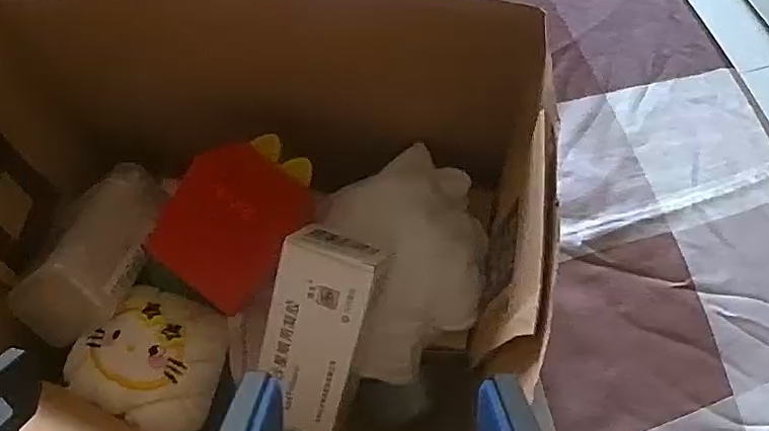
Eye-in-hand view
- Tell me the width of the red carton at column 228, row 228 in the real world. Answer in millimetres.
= 67
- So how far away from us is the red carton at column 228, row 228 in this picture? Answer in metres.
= 0.24
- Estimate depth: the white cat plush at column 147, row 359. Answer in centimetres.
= 25
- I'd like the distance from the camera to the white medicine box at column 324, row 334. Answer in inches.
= 9
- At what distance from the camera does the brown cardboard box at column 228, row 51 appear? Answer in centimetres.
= 24
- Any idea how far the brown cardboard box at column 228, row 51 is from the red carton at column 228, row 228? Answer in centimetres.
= 7
